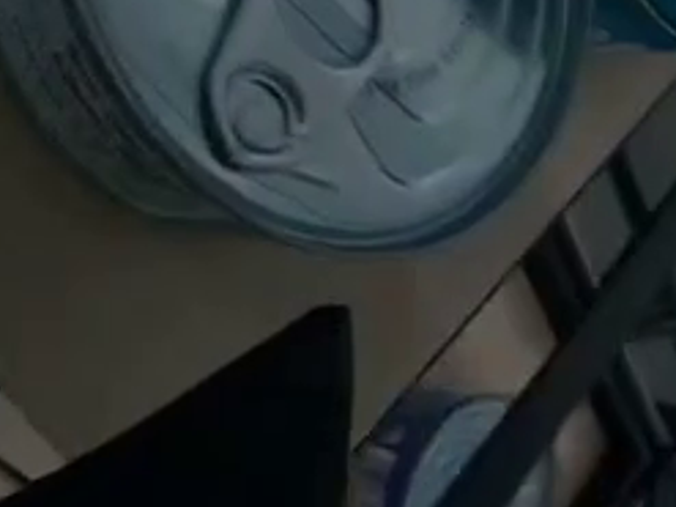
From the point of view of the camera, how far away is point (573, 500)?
41.8cm

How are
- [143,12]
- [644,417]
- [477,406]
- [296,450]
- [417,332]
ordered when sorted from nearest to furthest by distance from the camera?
[296,450] → [143,12] → [417,332] → [477,406] → [644,417]

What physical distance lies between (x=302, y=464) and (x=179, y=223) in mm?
58

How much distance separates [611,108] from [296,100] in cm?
10.4

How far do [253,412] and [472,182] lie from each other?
67mm

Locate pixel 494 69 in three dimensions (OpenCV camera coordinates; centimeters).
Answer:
(2.4, -2.8, 13.3)

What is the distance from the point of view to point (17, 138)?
0.119 metres

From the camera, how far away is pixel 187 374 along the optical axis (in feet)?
0.446

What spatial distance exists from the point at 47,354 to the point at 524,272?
0.294m

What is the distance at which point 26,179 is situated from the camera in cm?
12.0

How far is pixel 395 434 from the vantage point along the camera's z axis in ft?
1.113

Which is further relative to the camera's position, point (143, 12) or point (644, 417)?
point (644, 417)

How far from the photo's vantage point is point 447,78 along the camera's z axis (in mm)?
129

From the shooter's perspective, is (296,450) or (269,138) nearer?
(296,450)

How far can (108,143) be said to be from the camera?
0.385 ft

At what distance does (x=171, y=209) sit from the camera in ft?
0.425

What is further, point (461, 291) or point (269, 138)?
point (461, 291)

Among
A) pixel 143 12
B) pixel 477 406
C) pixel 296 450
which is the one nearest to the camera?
pixel 296 450

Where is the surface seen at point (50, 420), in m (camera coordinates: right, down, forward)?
(-0.037, 0.022, 0.126)

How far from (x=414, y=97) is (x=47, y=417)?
0.065 m

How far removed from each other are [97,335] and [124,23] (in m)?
0.044

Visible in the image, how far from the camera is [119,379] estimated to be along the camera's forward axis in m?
0.130

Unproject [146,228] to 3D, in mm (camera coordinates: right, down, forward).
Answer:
(-26, -4, 130)
